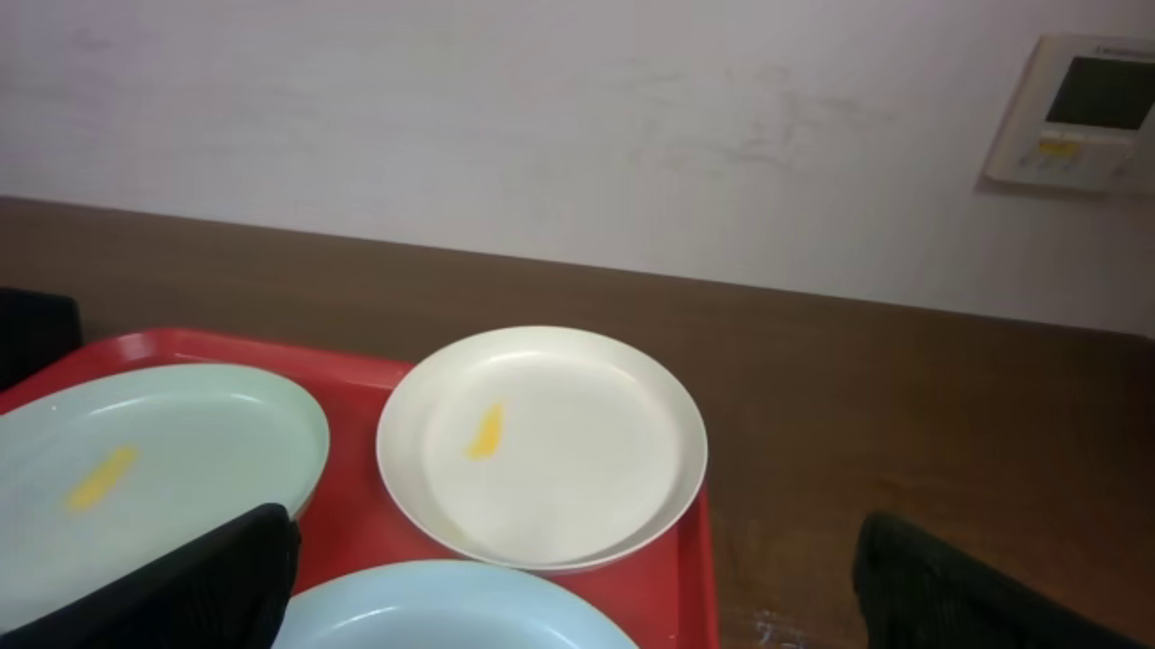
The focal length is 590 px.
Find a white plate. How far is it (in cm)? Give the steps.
Location: (547, 498)
Opposite edges: (378, 448), (706, 448)
Size in the image = 706 - 378 = 328 px
Real size: about 18.6 cm
Distance = focal length * real size / size in the image = 590 * 18.6 / 328 = 33.5 cm
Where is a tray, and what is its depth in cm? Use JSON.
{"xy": [652, 588], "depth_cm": 28.3}
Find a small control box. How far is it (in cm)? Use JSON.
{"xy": [1076, 136], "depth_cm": 51.6}
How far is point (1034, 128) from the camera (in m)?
0.517
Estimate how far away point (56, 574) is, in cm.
26.0
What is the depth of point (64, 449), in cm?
31.9
